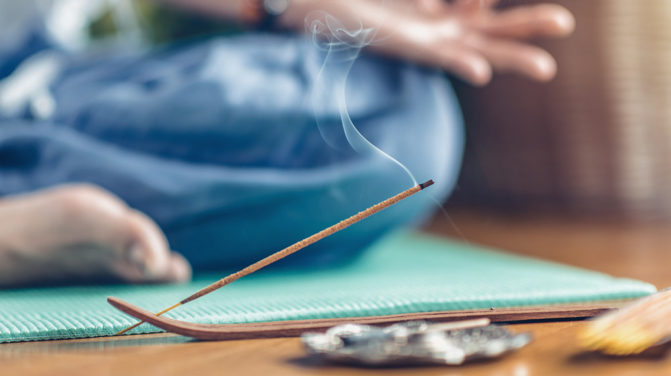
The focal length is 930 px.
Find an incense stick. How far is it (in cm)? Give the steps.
Position in the image: (293, 247)
Edge pixels: (119, 333), (433, 182)
Apparent span = √((433 - 119)² + (333 - 182)²) = 348 px
Physical span ≈ 16.8 cm
Depth = focal length · physical span / apparent span = 930 · 16.8 / 348 = 44.9 cm
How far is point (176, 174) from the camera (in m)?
0.680
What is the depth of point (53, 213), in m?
0.595
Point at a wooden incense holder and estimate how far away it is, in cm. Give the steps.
Position in the image: (325, 325)
Edge pixels: (107, 301), (610, 309)
Apparent span = √((610 - 107)² + (309 - 301)²) = 503 px
Physical span ≈ 24.6 cm
Depth = focal length · physical span / apparent span = 930 · 24.6 / 503 = 45.5 cm
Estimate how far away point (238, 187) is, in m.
0.675
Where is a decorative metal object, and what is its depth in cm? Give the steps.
Position in the image: (412, 343)
Edge pixels: (303, 343), (529, 341)
Apparent span = √((529 - 303)² + (343 - 341)²) = 226 px
Physical span ≈ 9.5 cm
Depth = focal length · physical span / apparent span = 930 · 9.5 / 226 = 39.1 cm
